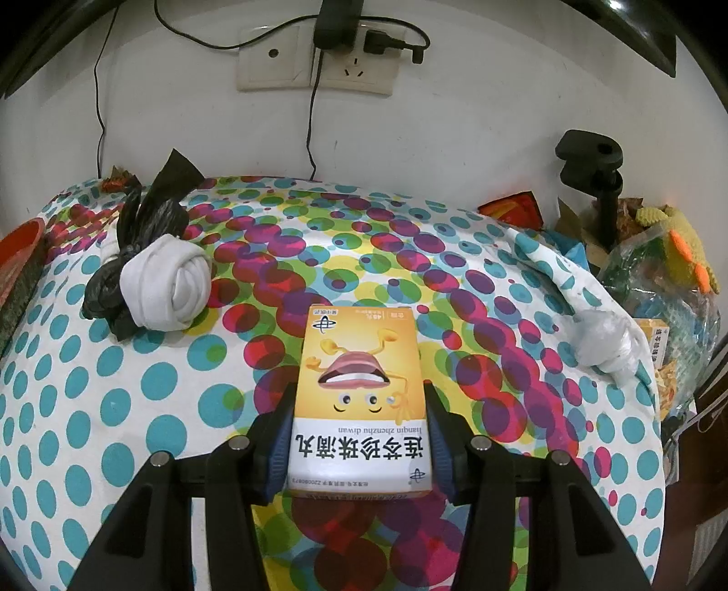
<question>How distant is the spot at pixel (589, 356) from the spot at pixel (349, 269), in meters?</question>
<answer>0.198</answer>
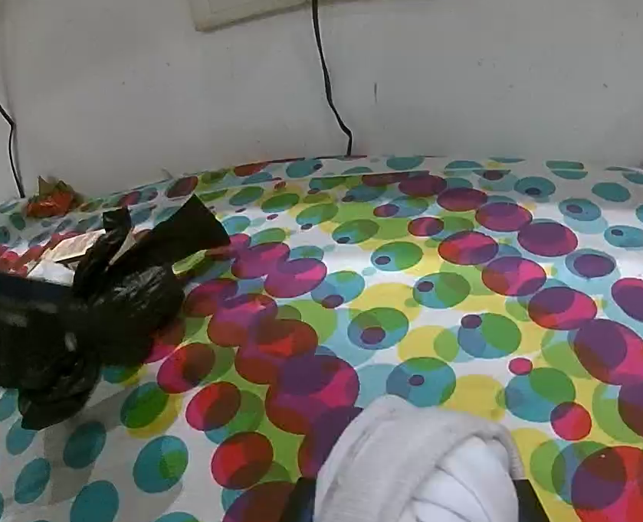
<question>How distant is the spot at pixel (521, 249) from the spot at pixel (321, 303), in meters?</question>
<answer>0.098</answer>
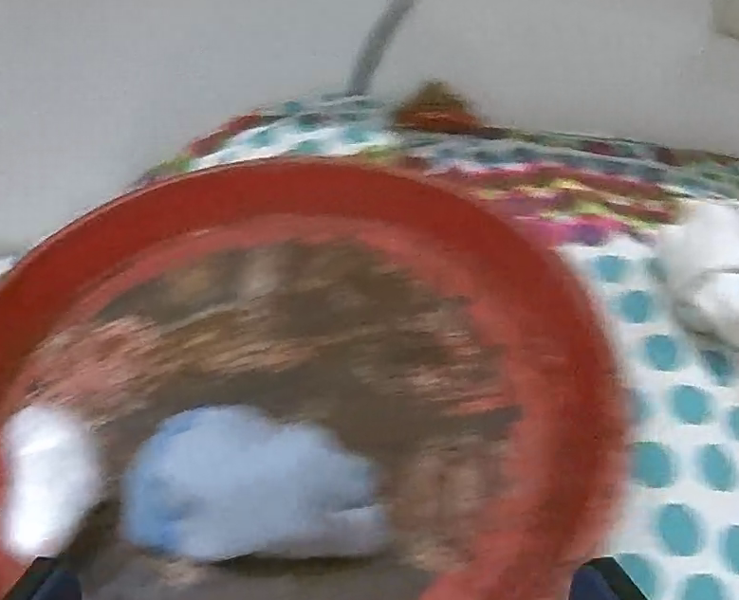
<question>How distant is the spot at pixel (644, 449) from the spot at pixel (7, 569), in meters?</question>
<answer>0.285</answer>
